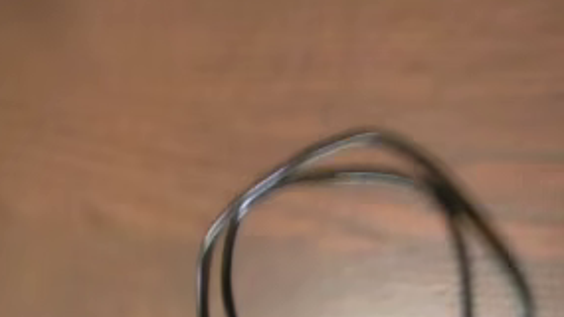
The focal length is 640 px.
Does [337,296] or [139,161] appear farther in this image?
[139,161]

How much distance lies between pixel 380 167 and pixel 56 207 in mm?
223

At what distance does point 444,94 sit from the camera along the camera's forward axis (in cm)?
31.3

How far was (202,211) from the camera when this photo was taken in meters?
0.376

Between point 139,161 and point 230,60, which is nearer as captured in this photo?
point 230,60

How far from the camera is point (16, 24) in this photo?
440 mm

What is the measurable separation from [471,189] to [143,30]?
215mm

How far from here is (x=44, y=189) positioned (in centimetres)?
43.1

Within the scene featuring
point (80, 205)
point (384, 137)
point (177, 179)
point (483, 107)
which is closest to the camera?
point (483, 107)

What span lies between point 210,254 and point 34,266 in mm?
141

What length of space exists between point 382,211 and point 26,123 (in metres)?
0.252

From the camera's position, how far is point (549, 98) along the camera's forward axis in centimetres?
29.1

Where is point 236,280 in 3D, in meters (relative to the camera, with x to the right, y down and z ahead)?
(-0.025, 0.070, 0.367)

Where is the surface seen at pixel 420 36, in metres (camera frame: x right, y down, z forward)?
(0.069, -0.060, 0.318)

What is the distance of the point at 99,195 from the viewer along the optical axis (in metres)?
0.410

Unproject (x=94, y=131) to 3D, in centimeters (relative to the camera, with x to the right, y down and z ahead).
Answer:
(-11.8, -1.7, 41.2)

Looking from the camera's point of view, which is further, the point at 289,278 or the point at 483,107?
the point at 289,278

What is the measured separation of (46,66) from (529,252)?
12.54 inches

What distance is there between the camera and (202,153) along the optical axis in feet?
1.233

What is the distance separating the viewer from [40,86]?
43.1 cm

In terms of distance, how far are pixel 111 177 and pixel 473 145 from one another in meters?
0.223

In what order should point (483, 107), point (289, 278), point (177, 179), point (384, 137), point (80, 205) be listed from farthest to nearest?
point (80, 205), point (177, 179), point (289, 278), point (384, 137), point (483, 107)

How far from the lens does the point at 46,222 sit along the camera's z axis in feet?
1.415
